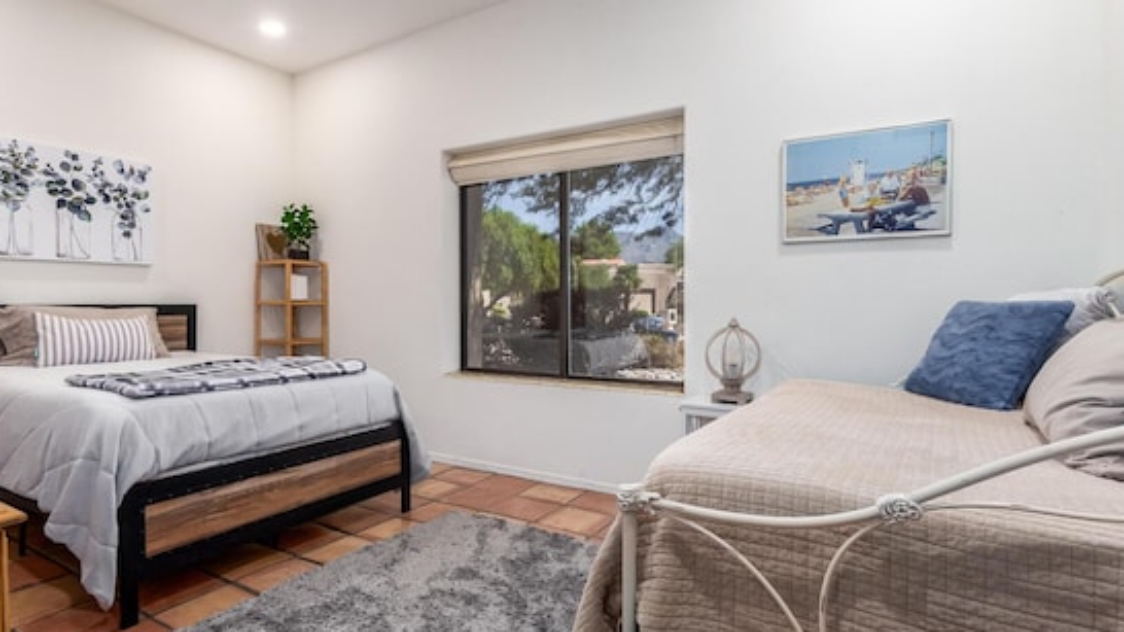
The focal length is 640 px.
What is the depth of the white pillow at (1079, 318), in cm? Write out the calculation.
Edges: (1007, 299), (1107, 289)
Physical size ≈ 29.8 cm
Size in the image = sqrt((1107 - 1007)^2 + (299 - 289)^2) = 100 px
Depth = focal length * physical size / size in the image = 640 * 29.8 / 100 = 190.7 cm
